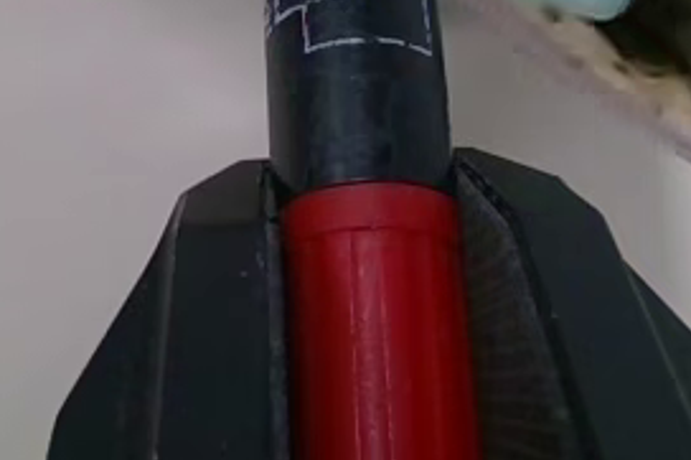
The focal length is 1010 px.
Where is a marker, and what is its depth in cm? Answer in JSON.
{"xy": [384, 425], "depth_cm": 7.4}
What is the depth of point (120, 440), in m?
0.062
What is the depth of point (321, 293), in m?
0.081
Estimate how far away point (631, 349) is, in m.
0.065
